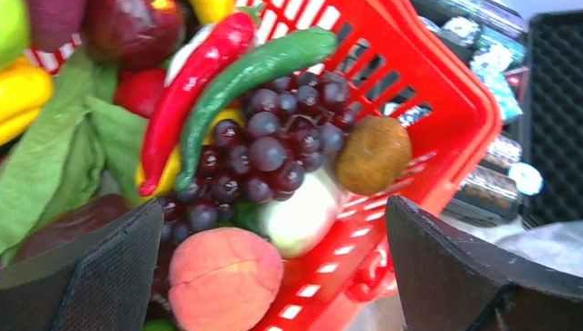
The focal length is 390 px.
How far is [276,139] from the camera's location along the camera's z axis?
248mm

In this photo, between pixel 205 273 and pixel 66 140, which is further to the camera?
pixel 66 140

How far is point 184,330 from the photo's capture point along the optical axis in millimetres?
241

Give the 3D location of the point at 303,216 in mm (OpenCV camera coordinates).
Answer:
(8, 34, 269)

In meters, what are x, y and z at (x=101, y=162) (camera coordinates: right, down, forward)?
(-0.148, -0.002, 0.297)

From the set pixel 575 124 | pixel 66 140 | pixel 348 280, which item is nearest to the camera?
pixel 348 280

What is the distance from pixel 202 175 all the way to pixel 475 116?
18.1cm

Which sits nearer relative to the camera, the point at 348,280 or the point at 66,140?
the point at 348,280

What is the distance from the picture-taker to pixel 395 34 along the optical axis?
0.26 meters

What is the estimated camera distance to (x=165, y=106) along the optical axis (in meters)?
0.24

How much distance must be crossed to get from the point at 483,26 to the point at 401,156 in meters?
0.37

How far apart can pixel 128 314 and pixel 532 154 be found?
21.48 inches

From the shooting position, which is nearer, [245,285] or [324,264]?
[245,285]

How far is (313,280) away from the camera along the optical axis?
23.1cm

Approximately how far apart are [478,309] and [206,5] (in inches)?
12.22

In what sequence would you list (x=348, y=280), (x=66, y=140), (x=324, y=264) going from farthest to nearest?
(x=66, y=140) > (x=324, y=264) > (x=348, y=280)

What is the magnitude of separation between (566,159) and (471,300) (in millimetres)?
521

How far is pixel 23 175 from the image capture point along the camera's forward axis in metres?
0.25

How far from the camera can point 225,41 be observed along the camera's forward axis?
0.27 m

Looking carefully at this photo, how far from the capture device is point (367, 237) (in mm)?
230

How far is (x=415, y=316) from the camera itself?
0.12 meters

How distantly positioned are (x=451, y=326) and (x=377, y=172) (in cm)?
17.4

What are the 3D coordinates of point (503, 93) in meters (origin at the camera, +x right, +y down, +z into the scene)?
(0.265, -0.090, 0.495)
